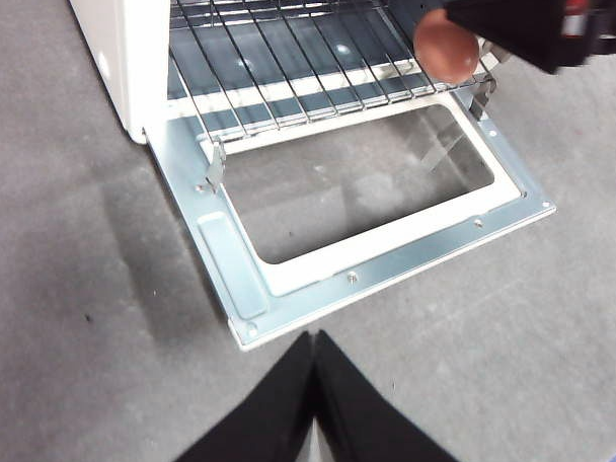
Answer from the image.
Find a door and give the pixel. (388, 263)
